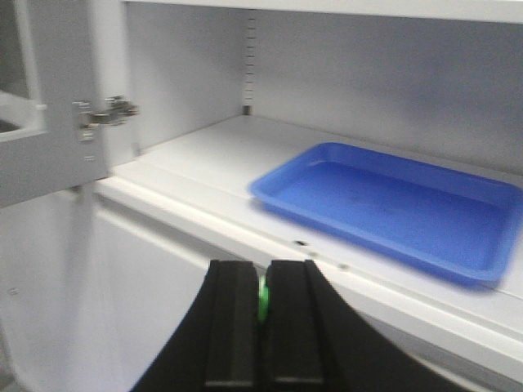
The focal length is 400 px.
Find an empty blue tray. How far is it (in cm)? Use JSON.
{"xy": [391, 204], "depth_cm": 58.8}
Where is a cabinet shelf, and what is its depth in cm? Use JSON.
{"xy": [196, 154], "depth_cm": 75.7}
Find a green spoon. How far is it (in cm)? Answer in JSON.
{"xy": [263, 300], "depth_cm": 9.9}
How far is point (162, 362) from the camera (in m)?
0.074
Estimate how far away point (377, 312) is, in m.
0.425
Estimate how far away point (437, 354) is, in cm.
40.1
